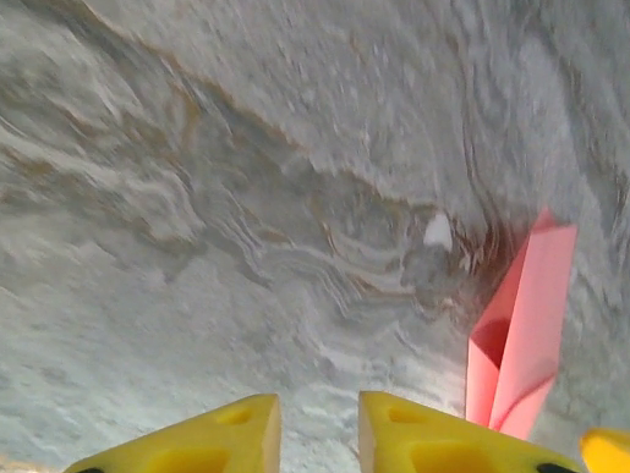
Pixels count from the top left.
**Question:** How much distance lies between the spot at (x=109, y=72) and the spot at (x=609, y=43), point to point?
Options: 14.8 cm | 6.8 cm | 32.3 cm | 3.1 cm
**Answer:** 32.3 cm

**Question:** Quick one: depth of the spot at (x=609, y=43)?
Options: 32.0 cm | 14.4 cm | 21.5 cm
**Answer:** 32.0 cm

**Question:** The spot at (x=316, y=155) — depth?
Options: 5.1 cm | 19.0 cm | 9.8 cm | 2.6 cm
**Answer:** 19.0 cm

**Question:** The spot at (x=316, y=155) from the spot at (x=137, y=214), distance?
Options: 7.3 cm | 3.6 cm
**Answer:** 7.3 cm

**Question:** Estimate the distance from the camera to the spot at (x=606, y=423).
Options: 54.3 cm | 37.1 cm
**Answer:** 37.1 cm

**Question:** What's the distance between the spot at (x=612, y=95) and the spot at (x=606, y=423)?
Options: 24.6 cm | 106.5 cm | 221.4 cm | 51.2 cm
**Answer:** 24.6 cm

